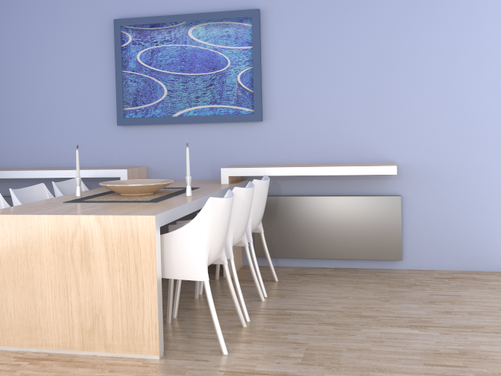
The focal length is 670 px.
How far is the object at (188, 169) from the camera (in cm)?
426.7
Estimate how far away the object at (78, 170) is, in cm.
445.6
